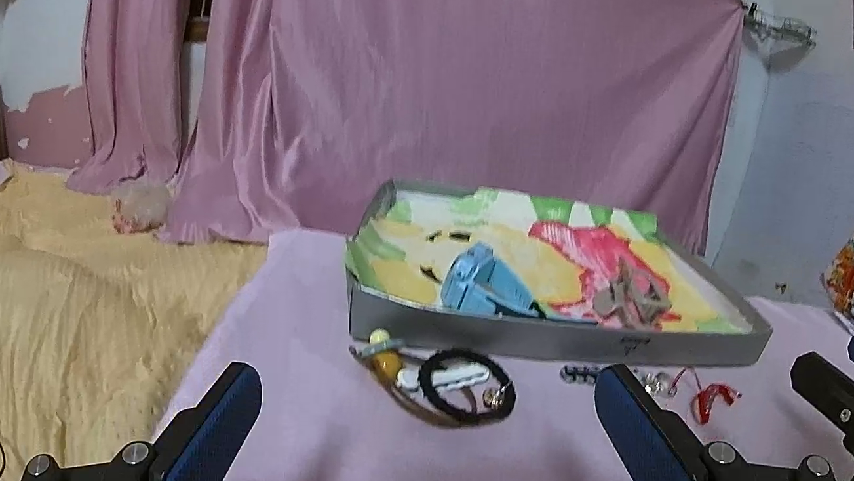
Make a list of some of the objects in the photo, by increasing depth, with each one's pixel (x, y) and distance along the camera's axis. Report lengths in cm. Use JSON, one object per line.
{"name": "red hair tie", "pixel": [702, 403], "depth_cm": 21.4}
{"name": "black hair tie", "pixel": [438, 361], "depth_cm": 21.7}
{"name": "gray tray", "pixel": [423, 327], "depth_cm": 23.1}
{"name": "blue hair claw clip", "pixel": [478, 282], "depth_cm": 27.7}
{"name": "clear plastic bag", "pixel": [139, 207], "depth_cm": 93.1}

